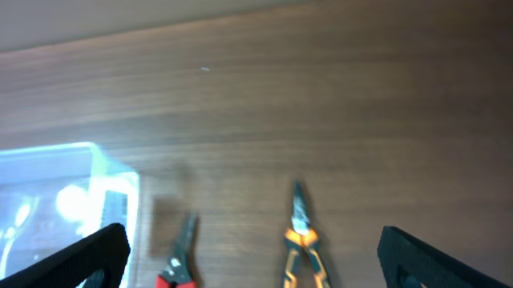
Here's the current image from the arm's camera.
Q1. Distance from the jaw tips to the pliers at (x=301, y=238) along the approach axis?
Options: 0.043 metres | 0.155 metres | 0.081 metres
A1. 0.155 metres

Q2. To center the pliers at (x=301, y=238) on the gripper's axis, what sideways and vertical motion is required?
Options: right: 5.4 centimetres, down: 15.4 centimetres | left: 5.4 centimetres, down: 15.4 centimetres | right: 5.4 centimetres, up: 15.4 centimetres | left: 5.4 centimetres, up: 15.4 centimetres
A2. right: 5.4 centimetres, down: 15.4 centimetres

